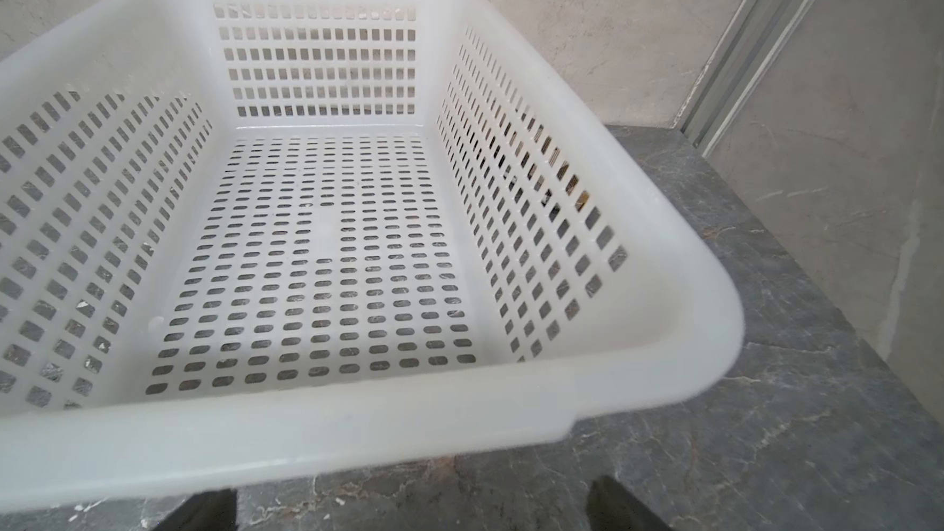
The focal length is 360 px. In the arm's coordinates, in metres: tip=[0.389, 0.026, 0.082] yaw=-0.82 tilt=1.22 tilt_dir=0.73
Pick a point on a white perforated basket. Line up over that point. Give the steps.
White perforated basket: at (297, 238)
Spot straight below the gripper: (421, 490)
Offset right in the picture ≈ -0.084 m
Offset up in the picture ≈ 0.164 m
Picture right, in the arm's axes = (cos(yaw), sin(yaw)) = (cos(-0.82), sin(-0.82)) = (0.682, -0.731)
Picture up, in the arm's axes = (-sin(yaw), cos(yaw)) = (0.731, 0.682)
Move = offset right × picture right + offset up × picture up = -0.084 × (0.682, -0.731) + 0.164 × (0.731, 0.682) = (0.063, 0.173) m
New position = tip + move = (0.389, 0.026) + (0.063, 0.173) = (0.452, 0.199) m
Length of the move = √(0.063² + 0.173²) = 0.184 m
Lined up already (within 0.02 m)? 0.184 ≥ 0.02, so no
